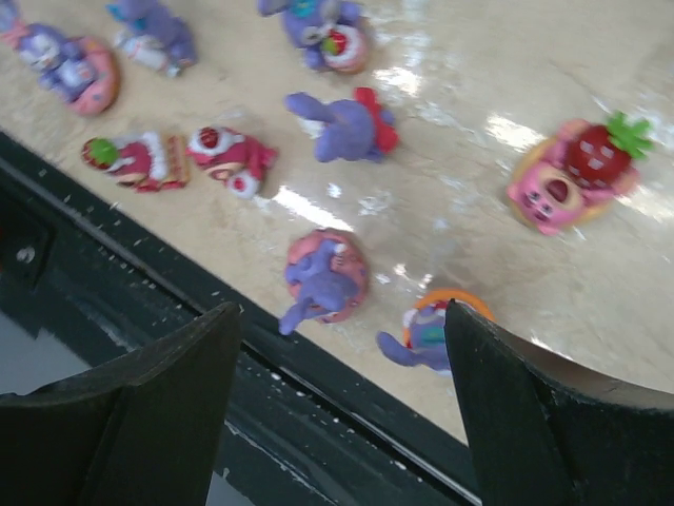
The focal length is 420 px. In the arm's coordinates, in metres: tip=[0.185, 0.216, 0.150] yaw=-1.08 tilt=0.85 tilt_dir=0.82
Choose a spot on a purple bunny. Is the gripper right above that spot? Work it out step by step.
Purple bunny: pixel (310, 20)
Going straight down, the gripper lands at: (414, 268)
Offset right in the image ≈ -0.050 m
Offset up in the image ≈ 0.145 m
Image right, in the arm's axes = (cos(yaw), sin(yaw)) = (cos(-1.08), sin(-1.08)) = (0.471, -0.882)
Image up, in the arm's axes = (-sin(yaw), cos(yaw)) = (0.882, 0.471)
Move = offset right × image right + offset up × image up = -0.050 × (0.471, -0.882) + 0.145 × (0.882, 0.471) = (0.104, 0.112) m
New position = tip + move = (0.185, 0.216) + (0.104, 0.112) = (0.289, 0.328) m
Distance to move = √(0.104² + 0.112²) = 0.153 m
Lined up (within 0.02 m)? 0.153 ≥ 0.02, so no
